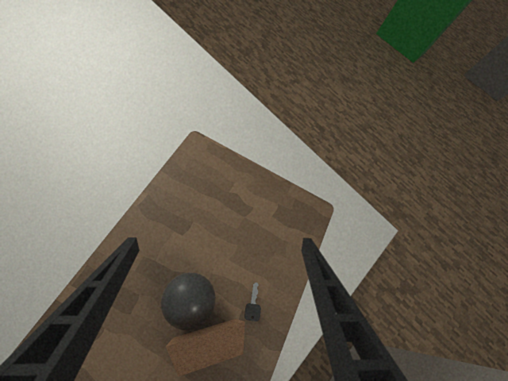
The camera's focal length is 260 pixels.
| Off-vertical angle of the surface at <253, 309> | 90 degrees |
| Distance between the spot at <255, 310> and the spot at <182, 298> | 12 cm |
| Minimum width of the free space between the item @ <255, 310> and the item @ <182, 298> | 5 cm |
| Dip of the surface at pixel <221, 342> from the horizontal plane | 61 degrees |
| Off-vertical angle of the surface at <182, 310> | 67 degrees |
